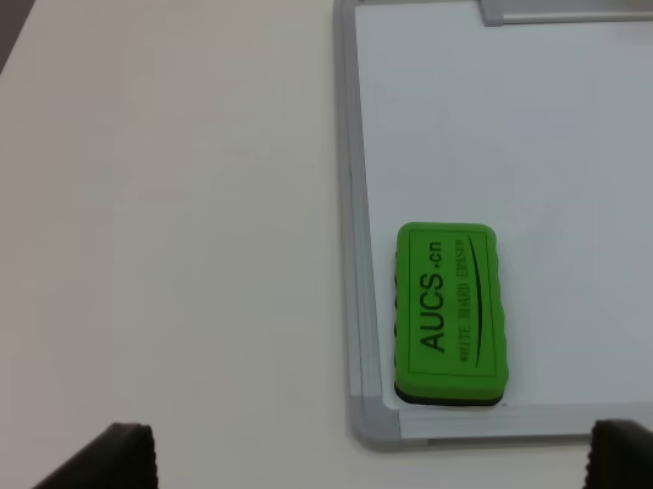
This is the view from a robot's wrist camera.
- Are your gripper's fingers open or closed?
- They are open, with a wide gap between them.
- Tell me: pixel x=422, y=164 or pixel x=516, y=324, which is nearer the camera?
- pixel x=516, y=324
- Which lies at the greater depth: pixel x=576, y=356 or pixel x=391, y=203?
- pixel x=391, y=203
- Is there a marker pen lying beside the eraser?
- No, there is no marker pen beside the eraser.
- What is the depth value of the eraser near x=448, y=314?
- 40.1cm
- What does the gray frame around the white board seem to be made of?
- Gray plastic or metal
